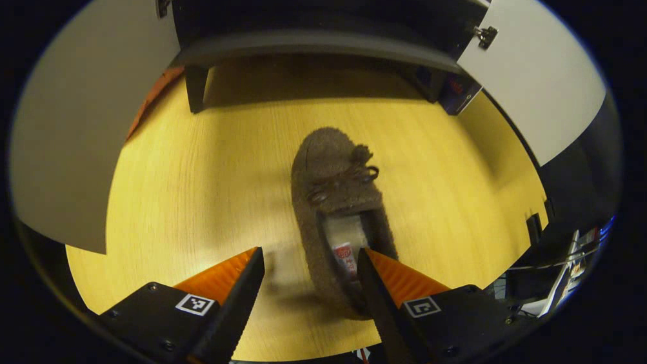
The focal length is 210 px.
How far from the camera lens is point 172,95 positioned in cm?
26.0

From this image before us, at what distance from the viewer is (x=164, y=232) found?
0.562 feet

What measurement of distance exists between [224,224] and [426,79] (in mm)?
478

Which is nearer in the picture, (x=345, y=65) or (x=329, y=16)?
(x=329, y=16)

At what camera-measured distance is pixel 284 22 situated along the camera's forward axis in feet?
0.749

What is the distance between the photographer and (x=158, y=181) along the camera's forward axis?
19.4 cm

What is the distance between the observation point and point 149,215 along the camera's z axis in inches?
6.86

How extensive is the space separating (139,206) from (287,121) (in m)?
0.239

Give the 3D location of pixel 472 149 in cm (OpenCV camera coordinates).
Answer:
(30.0, -6.7, 33.1)

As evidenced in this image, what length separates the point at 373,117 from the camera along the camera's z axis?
1.010ft

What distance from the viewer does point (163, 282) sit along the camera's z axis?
145mm

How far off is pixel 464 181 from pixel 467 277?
0.176 meters

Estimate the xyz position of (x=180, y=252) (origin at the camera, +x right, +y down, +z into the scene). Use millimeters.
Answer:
(-148, 88, 167)

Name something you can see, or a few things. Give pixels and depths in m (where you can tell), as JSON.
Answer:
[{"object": "wooden floor", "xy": [191, 179], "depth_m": 0.207}, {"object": "shoe cabinet", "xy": [313, 43], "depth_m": 0.195}, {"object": "brown slipper-type shoe", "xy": [334, 192]}]

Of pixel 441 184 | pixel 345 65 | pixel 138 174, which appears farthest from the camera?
pixel 345 65

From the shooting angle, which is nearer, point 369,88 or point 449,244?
point 449,244

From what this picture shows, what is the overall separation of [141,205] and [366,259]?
25.3cm

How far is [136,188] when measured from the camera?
182mm
